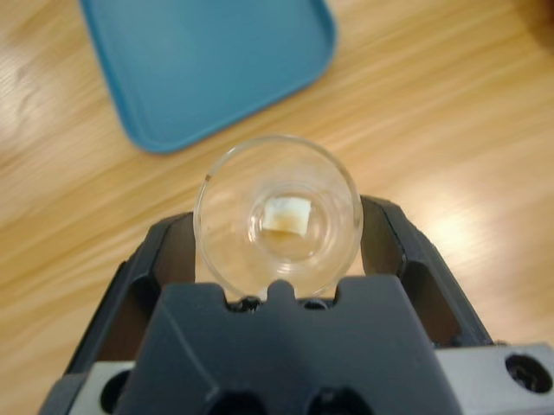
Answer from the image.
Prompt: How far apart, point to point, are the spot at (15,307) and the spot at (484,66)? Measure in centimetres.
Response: Approx. 42.2 centimeters

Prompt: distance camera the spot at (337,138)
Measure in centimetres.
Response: Approx. 18.3 centimeters

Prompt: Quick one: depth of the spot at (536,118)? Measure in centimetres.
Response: Approx. 16.5 centimeters

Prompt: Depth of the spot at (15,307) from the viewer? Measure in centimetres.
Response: Approx. 22.4 centimeters

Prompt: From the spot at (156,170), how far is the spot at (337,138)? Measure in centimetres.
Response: Approx. 14.1 centimeters

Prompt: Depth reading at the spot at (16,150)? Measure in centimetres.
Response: Approx. 22.1 centimeters

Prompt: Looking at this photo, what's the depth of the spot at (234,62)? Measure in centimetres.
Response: Approx. 19.2 centimeters

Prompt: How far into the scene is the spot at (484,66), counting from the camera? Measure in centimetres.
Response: Approx. 16.9 centimeters

